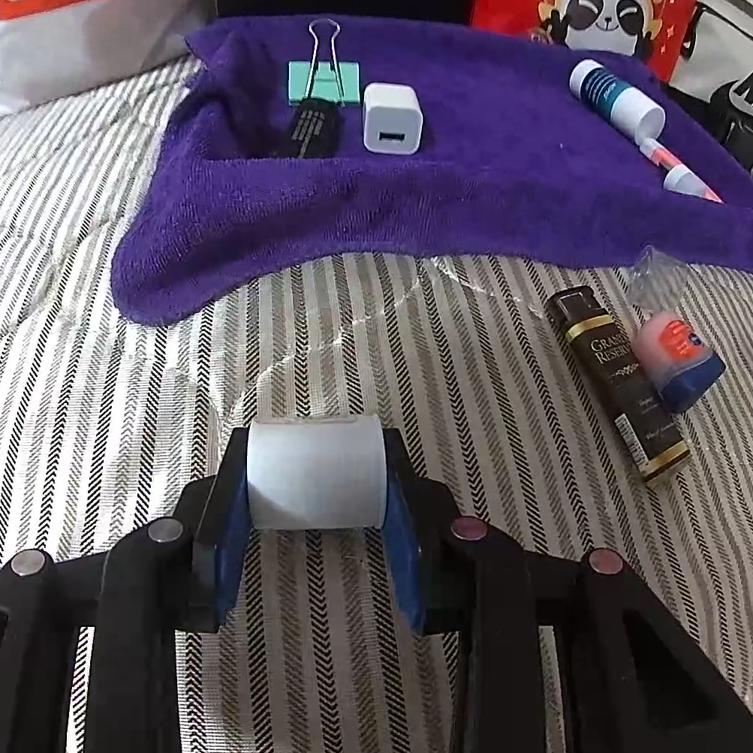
Input: If I tell someone to run a cable straight from the camera to one object, which needs more cable, the white charger or the white cylinder at (315, 473)?
Output: the white charger
Input: If someone said the white cylinder at (315, 473) is farther from the camera than the white charger, would they be wrong or right?
Output: wrong
Input: If the photo were a map with north at the top, would the white charger be north of the white cylinder at (315, 473)?
Output: yes
Input: Ranking the objects by how close they appear to the image's bottom edge, closest first, does the white cylinder at (315, 473) rank above the white charger?
Output: yes
